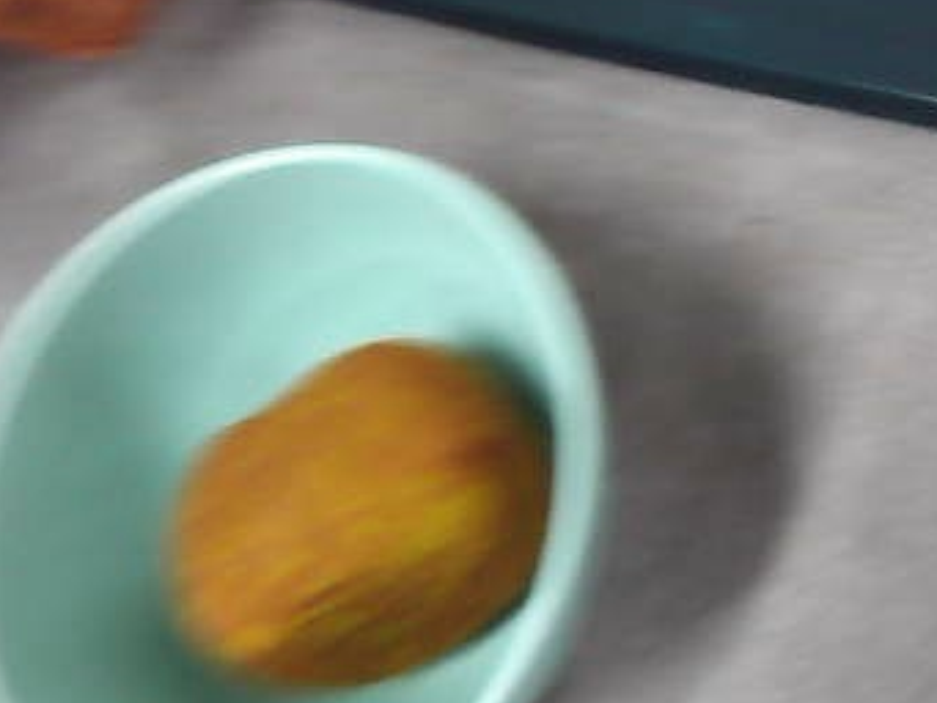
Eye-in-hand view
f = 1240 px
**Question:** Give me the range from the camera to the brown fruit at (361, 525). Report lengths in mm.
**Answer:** 206 mm

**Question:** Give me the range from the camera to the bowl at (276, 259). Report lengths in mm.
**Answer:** 240 mm

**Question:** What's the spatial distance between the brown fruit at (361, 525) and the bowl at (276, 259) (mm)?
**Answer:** 65 mm

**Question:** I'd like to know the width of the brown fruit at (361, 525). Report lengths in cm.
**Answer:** 7.0 cm

